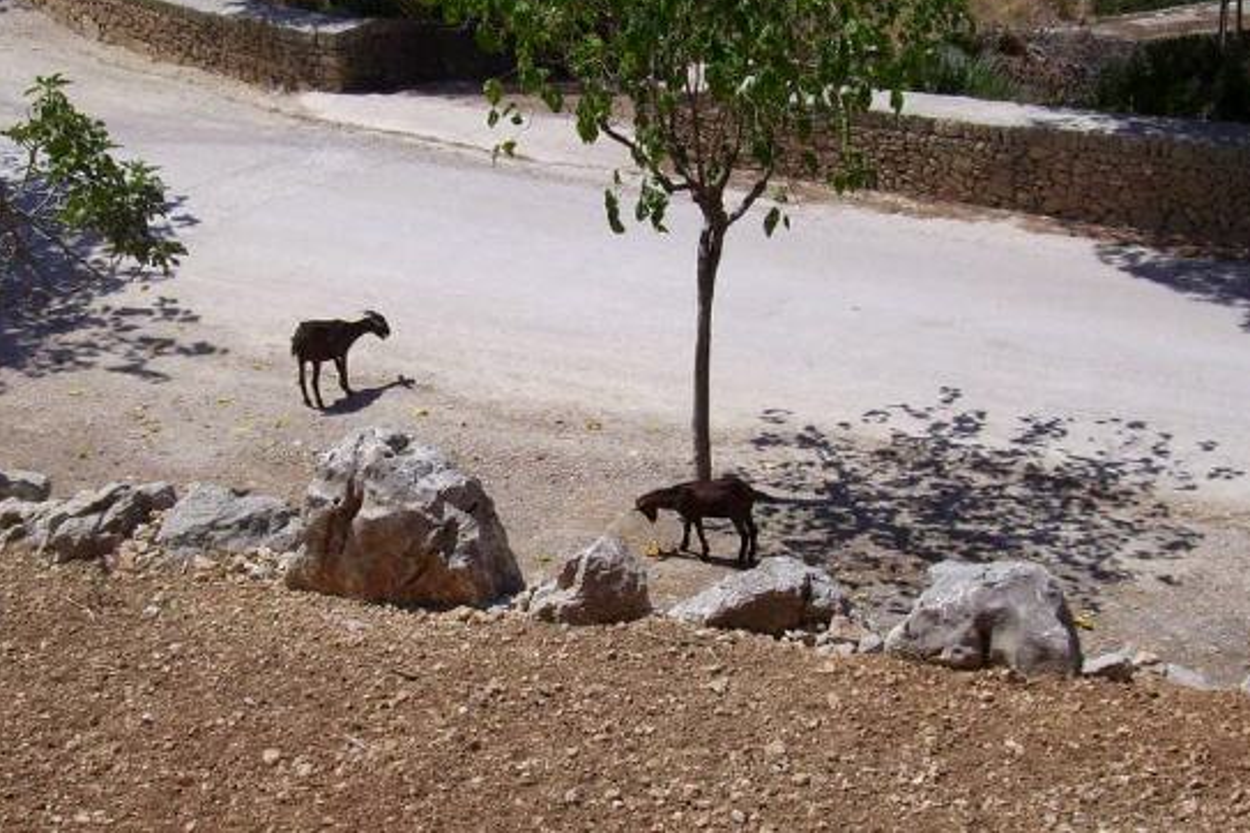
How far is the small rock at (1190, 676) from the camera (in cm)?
854.7
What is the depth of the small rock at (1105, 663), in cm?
834.4
